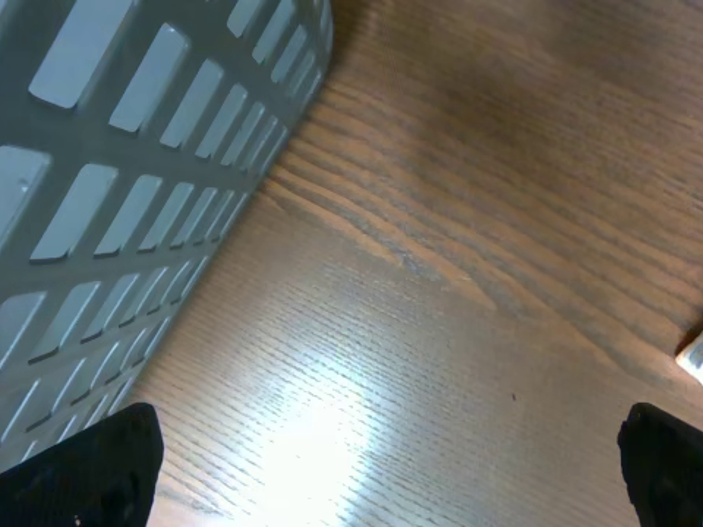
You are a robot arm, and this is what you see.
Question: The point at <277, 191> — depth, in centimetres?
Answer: 28.1

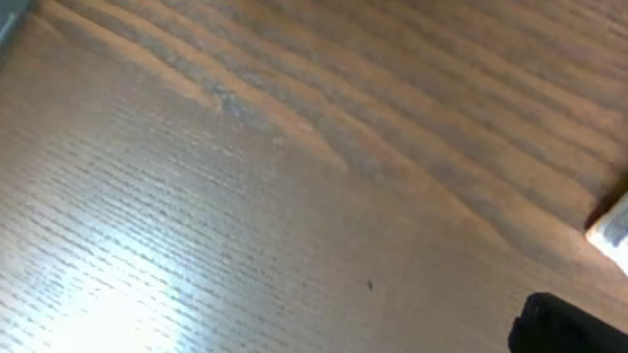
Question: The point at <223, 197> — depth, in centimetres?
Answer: 27.5

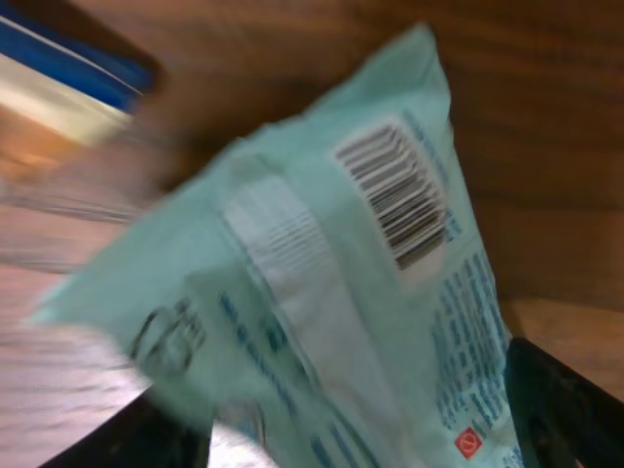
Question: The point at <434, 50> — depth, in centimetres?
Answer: 9.2

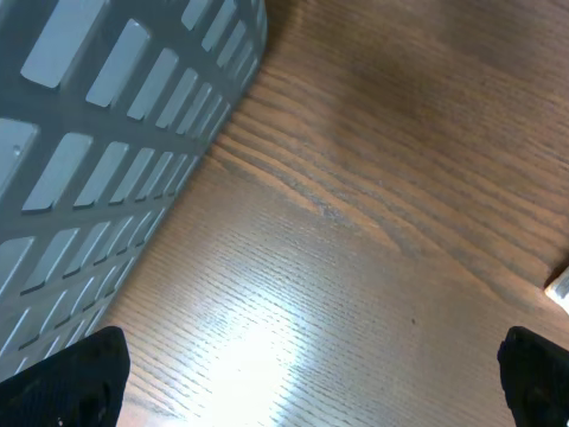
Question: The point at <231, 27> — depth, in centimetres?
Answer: 16.6

